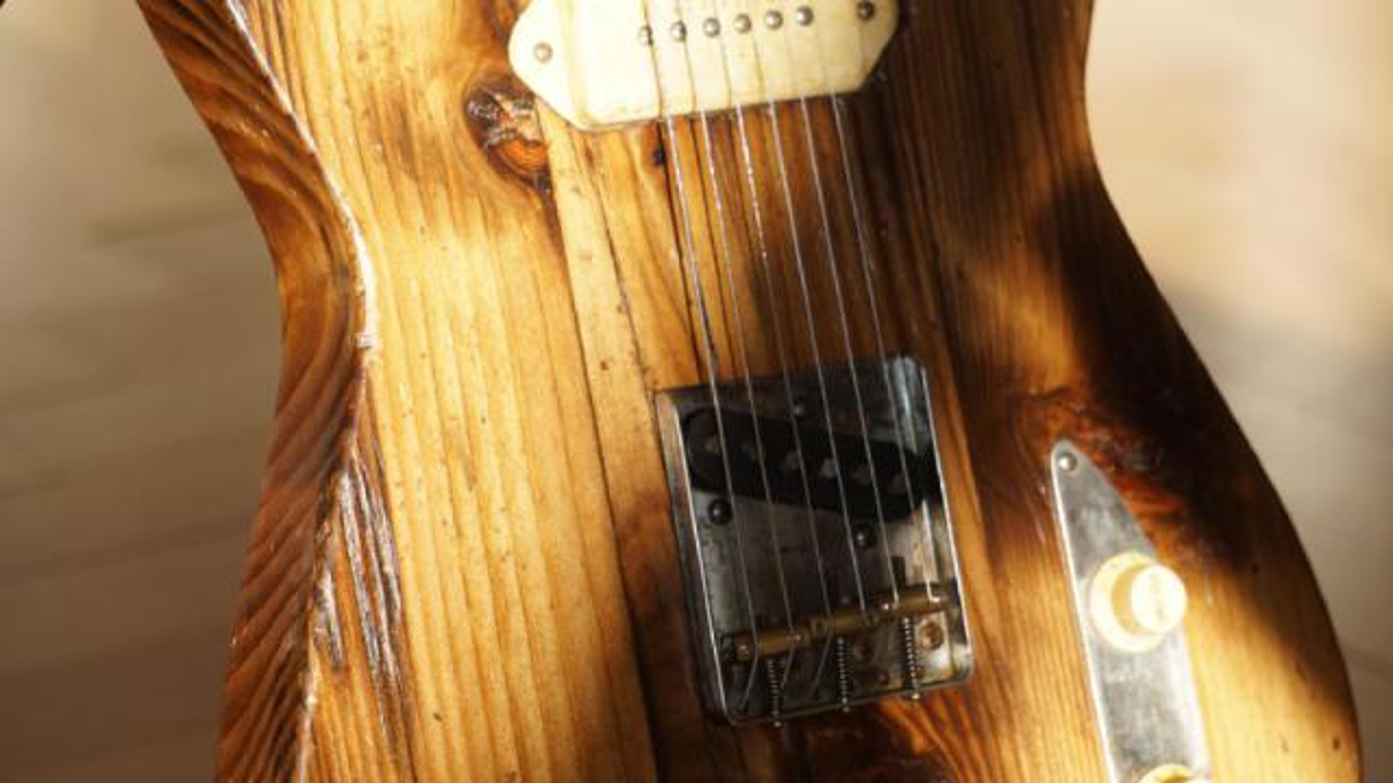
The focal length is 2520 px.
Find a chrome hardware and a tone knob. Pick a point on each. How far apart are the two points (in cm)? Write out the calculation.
Chrome hardware: at (815, 540), depth ≈ 62.2 cm
Tone knob: at (1135, 601), depth ≈ 63.1 cm
Difference in the image plane ≈ 8.2 cm
Depth difference = 63.1 - 62.2 = 0.9 cm
Straight-line distance = √(difference in the image plane² + depth difference²) = √(8.2² + 0.9²) = 8.2 cm
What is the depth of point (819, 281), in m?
0.634
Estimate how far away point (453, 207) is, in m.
0.612
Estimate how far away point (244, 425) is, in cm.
82.3
